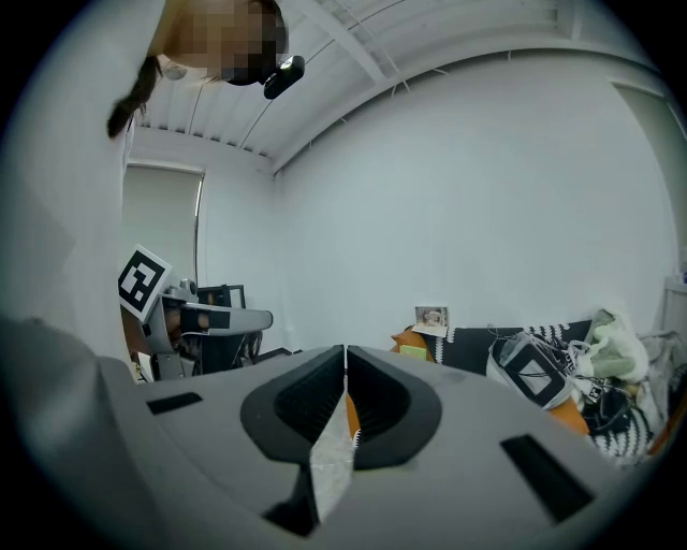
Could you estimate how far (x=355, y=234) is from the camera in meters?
1.40

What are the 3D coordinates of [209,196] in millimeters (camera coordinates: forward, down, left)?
(1545, -927, 1676)

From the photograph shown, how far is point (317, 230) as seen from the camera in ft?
5.61

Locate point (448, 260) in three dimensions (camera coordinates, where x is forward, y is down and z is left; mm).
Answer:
(950, -70, -663)

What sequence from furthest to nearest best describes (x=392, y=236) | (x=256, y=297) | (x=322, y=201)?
1. (x=256, y=297)
2. (x=322, y=201)
3. (x=392, y=236)

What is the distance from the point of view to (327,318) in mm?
1659

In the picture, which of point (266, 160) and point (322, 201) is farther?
point (266, 160)

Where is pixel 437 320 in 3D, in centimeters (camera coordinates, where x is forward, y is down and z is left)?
(97.6, 33.0, -61.1)

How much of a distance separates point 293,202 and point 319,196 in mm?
518

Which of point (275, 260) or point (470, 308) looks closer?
point (470, 308)

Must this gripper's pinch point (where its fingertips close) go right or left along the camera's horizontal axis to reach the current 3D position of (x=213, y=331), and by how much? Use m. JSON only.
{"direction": "left", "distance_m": 0.145}

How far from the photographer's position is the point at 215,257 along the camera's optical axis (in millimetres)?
1605

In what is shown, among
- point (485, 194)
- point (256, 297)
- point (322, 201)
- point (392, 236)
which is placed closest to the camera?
point (485, 194)

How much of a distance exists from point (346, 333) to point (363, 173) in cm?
149.7

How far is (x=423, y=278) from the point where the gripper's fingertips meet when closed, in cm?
109.3

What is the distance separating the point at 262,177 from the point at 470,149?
2503mm

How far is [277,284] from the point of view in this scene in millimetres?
2182

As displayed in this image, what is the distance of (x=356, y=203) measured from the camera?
1.38 metres

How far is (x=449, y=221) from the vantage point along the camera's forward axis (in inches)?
36.53

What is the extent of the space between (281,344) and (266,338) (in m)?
0.26

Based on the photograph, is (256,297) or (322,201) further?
(256,297)

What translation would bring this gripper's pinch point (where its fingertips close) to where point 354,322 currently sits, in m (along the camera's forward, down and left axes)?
(1.334, 0.418, -0.088)

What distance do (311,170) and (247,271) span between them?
148.9cm

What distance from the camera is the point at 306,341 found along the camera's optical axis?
6.328ft

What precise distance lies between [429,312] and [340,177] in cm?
143.2

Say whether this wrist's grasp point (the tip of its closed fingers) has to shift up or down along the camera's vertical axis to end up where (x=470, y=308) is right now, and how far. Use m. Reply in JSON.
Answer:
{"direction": "down", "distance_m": 0.184}

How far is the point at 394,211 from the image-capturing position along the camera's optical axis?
116.5cm
